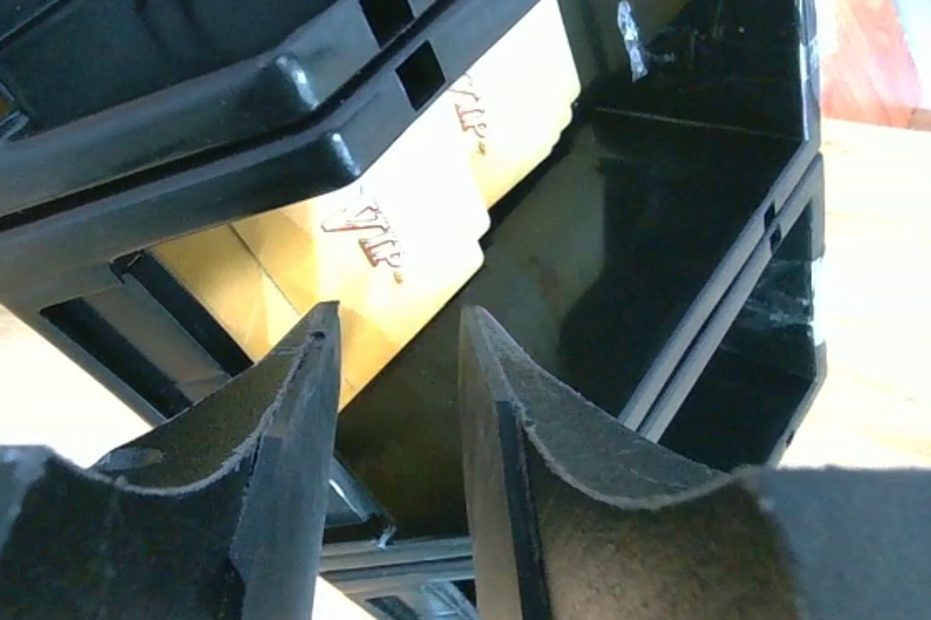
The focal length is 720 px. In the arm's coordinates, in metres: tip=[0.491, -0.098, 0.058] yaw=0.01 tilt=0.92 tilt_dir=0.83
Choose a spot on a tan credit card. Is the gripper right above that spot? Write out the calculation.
Tan credit card: at (367, 246)
Spot straight below the gripper: (296, 273)
Error right in the picture ≈ 0.024 m
Error up in the picture ≈ 0.003 m
Picture right, in the arm's axes = (cos(yaw), sin(yaw)) = (cos(0.01), sin(0.01)) = (1.000, 0.010)
Picture up, in the arm's axes = (-sin(yaw), cos(yaw)) = (-0.010, 1.000)
Move = error right * picture right + error up * picture up = 0.024 * (1.000, 0.010) + 0.003 * (-0.010, 1.000) = (0.024, 0.003) m
Goal = tip + move = (0.491, -0.098) + (0.024, 0.003) = (0.515, -0.095) m
Length of the move = sqrt(0.024^2 + 0.003^2) = 0.024 m
Lined up (within 0.02 m)? 0.024 >= 0.02, so no
